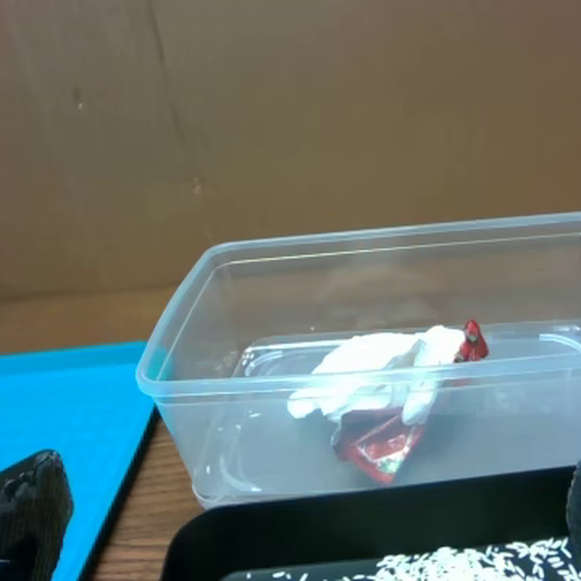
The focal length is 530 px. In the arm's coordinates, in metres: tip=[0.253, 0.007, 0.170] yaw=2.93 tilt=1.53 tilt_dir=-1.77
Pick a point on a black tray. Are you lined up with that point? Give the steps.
Black tray: pixel (318, 535)
Where the gripper would land if lowered straight down: below the picture
Offset right in the picture ≈ -0.020 m
Offset up in the picture ≈ 0.118 m
Picture right, in the arm's axes = (cos(yaw), sin(yaw)) = (cos(2.93), sin(2.93)) = (-0.978, 0.210)
Picture up, in the arm's axes = (-sin(yaw), cos(yaw)) = (-0.210, -0.978)
Move = offset right · picture right + offset up · picture up = -0.020 · (-0.978, 0.210) + 0.118 · (-0.210, -0.978) = (-0.005, -0.120) m
New position = tip + move = (0.253, 0.007) + (-0.005, -0.120) = (0.248, -0.113) m
Distance to move = √((-0.005)² + (-0.120)²) = 0.120 m
Lined up (within 0.02 m)? 0.120 ≥ 0.02, so no
